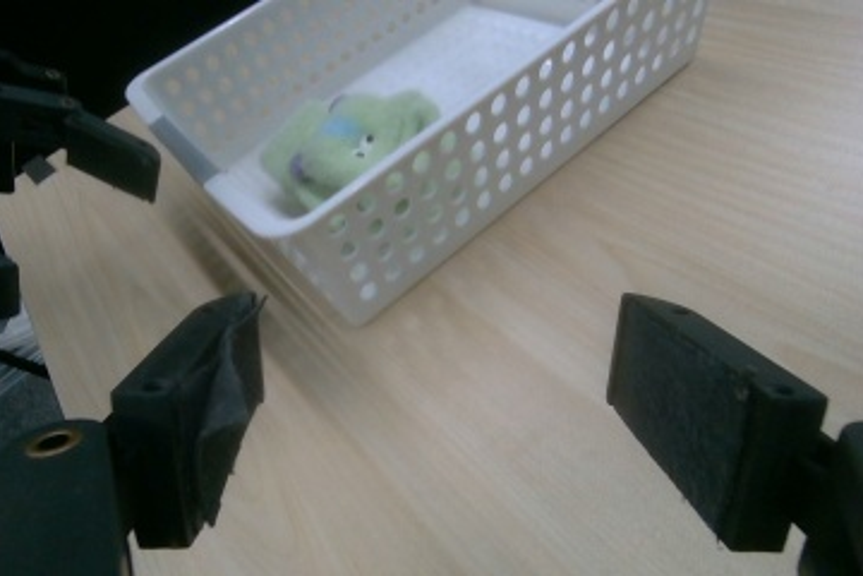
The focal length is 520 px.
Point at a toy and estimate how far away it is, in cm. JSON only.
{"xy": [341, 135], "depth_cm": 27.9}
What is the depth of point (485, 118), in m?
0.22
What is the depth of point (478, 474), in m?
0.20
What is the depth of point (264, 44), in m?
0.35
